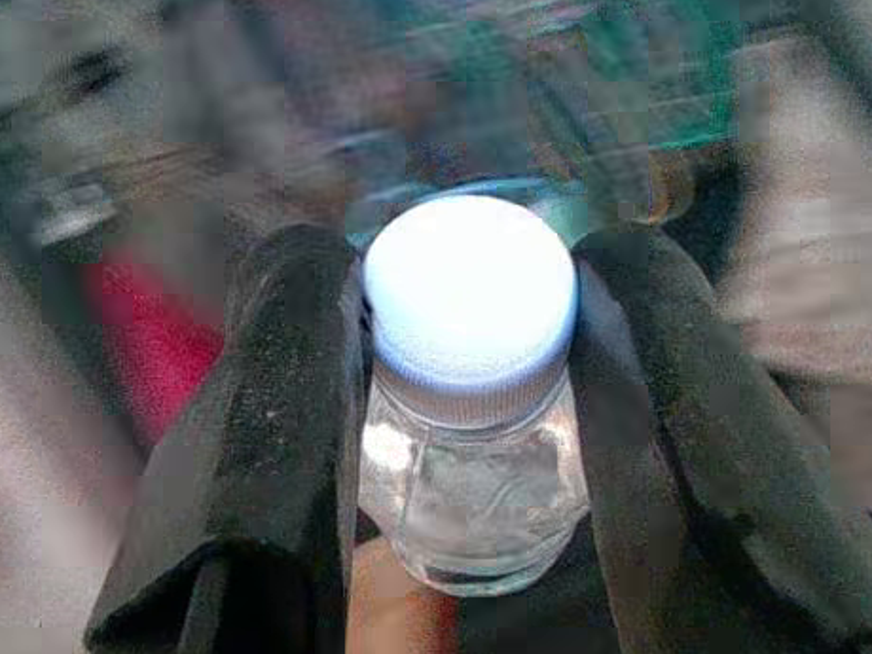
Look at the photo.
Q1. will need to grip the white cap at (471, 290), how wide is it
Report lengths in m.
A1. 0.024 metres.

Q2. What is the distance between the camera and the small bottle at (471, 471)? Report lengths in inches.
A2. 4.3 inches.

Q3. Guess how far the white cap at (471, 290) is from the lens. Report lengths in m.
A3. 0.092 metres.

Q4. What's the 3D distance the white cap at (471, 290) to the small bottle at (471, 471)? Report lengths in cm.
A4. 3.2 centimetres.

